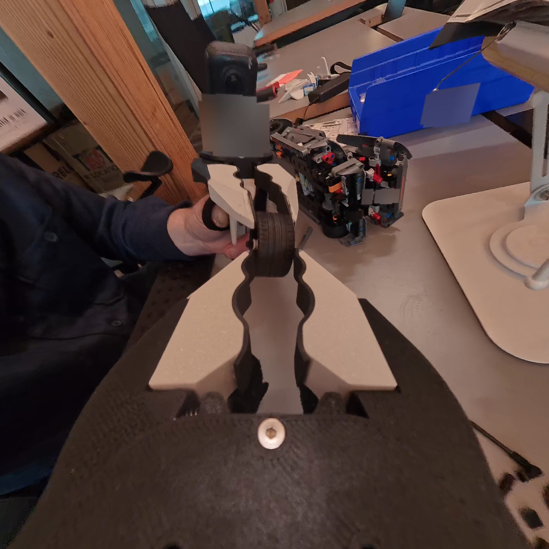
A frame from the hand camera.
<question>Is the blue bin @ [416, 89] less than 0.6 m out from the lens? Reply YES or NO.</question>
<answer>YES</answer>
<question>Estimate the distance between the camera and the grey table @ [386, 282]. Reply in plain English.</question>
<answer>Depth: 0.279 m.</answer>
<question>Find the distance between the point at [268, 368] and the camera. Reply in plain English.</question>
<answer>0.259 m.</answer>
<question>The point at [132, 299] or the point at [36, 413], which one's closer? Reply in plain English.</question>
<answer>The point at [36, 413], I think.</answer>
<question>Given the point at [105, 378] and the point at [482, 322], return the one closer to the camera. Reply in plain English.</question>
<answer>The nearer one is the point at [105, 378].</answer>
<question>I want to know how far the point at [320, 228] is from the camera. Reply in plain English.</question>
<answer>About 0.372 m from the camera.</answer>
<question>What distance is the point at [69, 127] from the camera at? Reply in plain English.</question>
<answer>Maybe 2.230 m.</answer>
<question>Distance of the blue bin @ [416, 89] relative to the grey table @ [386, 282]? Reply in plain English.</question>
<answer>Roughly 0.367 m in a straight line.</answer>
